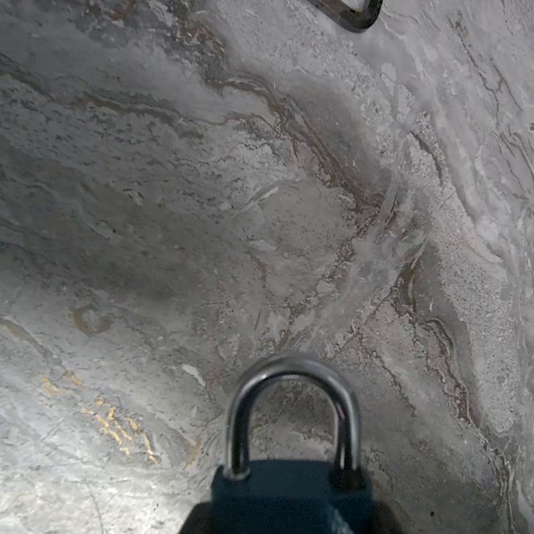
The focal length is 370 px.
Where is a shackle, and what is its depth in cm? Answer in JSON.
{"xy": [260, 381], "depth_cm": 8.7}
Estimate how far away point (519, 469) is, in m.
0.30
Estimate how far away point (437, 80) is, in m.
0.24
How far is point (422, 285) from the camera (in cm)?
24.5
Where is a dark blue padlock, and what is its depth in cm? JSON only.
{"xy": [293, 508], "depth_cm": 8.1}
